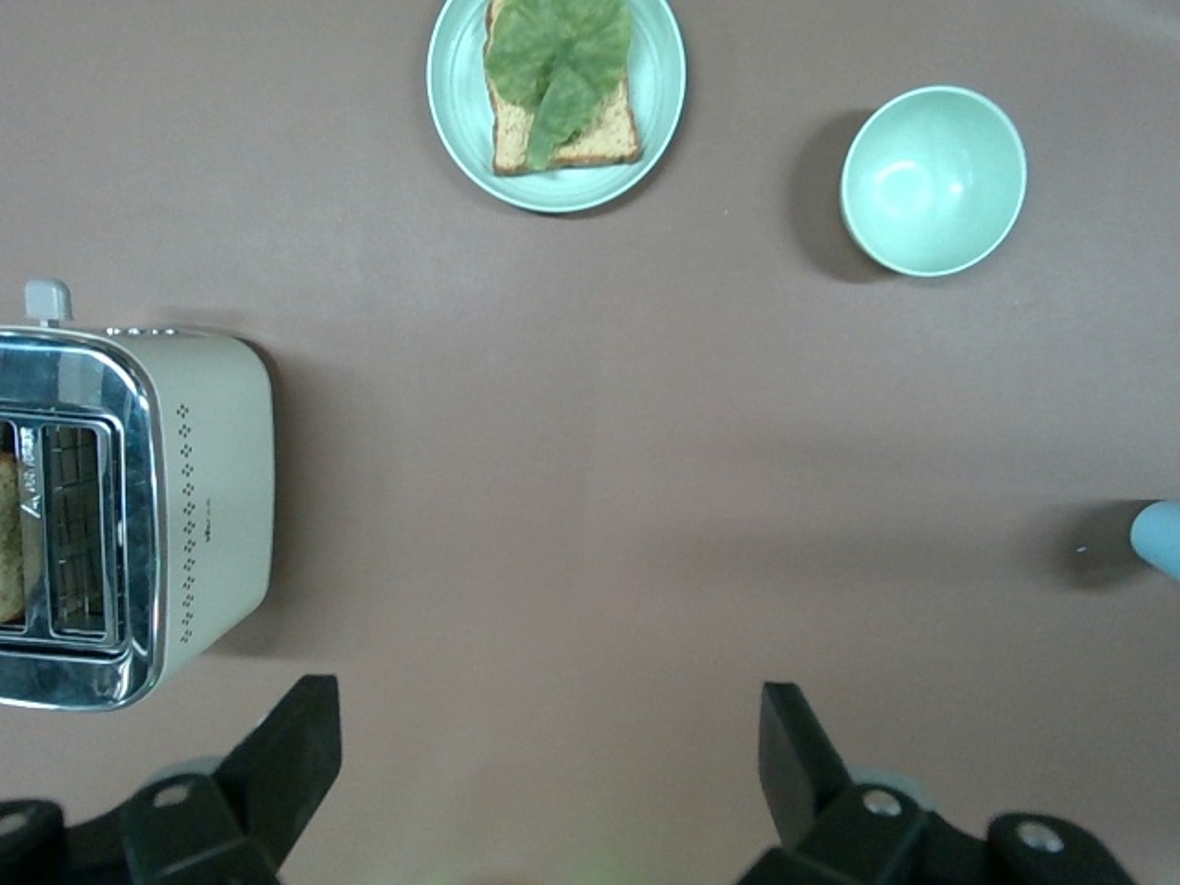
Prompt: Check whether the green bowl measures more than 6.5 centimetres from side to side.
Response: Yep

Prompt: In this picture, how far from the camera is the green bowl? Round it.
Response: 56 centimetres

